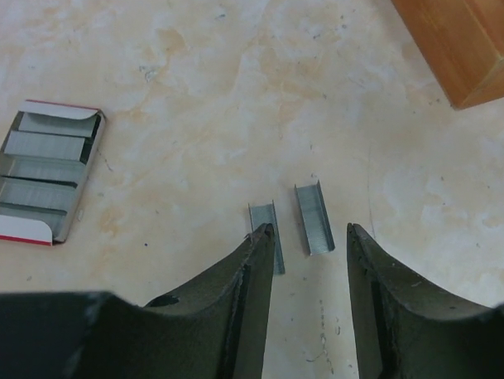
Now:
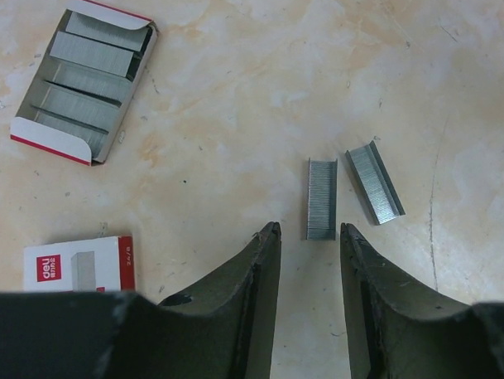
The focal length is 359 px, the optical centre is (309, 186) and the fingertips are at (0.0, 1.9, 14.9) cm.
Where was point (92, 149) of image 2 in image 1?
[52, 230]
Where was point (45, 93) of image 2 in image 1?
[0, 187]
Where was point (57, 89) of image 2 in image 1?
[12, 182]
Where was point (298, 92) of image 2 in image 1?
[238, 149]
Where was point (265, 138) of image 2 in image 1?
[215, 193]
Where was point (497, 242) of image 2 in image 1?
[435, 244]
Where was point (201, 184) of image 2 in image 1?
[162, 244]
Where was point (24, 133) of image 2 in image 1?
out of view
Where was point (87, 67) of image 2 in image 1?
[41, 158]
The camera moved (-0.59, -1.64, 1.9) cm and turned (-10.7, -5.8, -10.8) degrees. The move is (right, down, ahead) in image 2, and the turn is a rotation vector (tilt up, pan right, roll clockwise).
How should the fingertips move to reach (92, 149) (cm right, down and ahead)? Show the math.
In image 1: (52, 230)
Lens distortion: small
Corrected for the turn = (52, 230) rotated by (10.7, 5.8, 10.8) degrees = (105, 120)
Shift in y = 120 - 149 = -29 px
Pixels from centre = 120 - 186 = -66 px
Depth = (focal length * move down - pixels from centre * move ahead) / shift = (359 * (-1.64) - (-66) * 1.9) / (-29) = (-588.76 - (-125.4)) / (-29) = -463.36 / (-29) = 16.0 cm
Right of the camera = (x - centre x) * depth / focal length = (92 - 309) * 16.0 / 359 = -9.7 cm
Down from the camera = (y - centre y) * depth / focal length = (149 - 186) * 16.0 / 359 = -1.6 cm
From the fingertips = (right, down, depth) - fingertips = (-9.7, -1.6, 16.0) - (0.0, 1.9, 14.9) = (-9.7, -3.5, 1.1) cm
Would the fingertips close on that exact spot? no
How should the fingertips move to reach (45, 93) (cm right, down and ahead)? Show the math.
In image 1: (0, 187)
Lens distortion: small
Corrected for the turn = (0, 187) rotated by (10.7, 5.8, 10.8) degrees = (61, 70)
Shift in y = 70 - 93 = -23 px
Pixels from centre = 70 - 186 = -116 px
Depth = (focal length * move down - pixels from centre * move ahead) / shift = (359 * (-1.64) - (-116) * 1.9) / (-23) = (-588.76 - (-220.4)) / (-23) = -368.36 / (-23) = 16.0 cm
Right of the camera ~ -12.0 cm
Down from the camera ~ -4.2 cm
From the fingertips = (right, down, depth) - fingertips = (-12.0, -4.2, 16.0) - (0.0, 1.9, 14.9) = (-12.0, -6.1, 1.1) cm
Would the fingertips close on that exact spot? no
